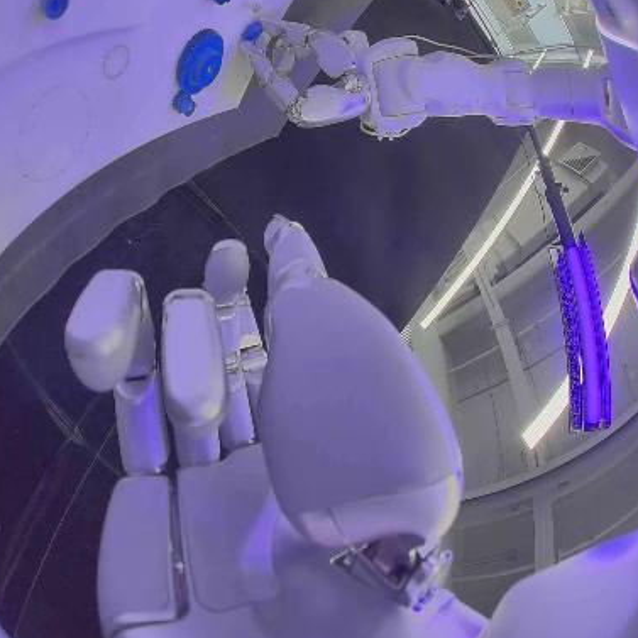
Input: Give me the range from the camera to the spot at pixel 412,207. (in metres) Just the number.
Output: 1.148
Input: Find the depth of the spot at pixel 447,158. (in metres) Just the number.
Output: 1.011
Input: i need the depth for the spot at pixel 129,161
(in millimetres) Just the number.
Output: 176
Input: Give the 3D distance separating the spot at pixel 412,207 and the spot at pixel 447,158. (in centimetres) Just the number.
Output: 30.3
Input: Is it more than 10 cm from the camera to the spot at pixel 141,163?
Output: Yes
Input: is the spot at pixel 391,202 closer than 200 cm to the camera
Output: Yes
